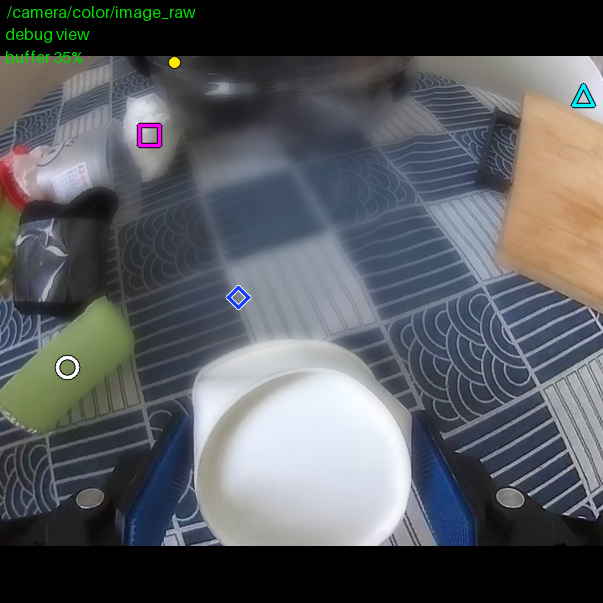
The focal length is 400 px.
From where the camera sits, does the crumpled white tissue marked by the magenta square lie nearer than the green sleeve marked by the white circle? no
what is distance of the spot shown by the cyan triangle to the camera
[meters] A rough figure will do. 0.35 m from the camera.
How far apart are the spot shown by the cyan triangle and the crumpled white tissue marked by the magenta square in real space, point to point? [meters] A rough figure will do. About 0.48 m apart.
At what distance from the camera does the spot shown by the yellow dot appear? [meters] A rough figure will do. The depth is 0.23 m.
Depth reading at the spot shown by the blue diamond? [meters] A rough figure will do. Looks like 0.25 m.
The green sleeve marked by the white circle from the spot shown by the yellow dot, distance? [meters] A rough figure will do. That's roughly 0.21 m.
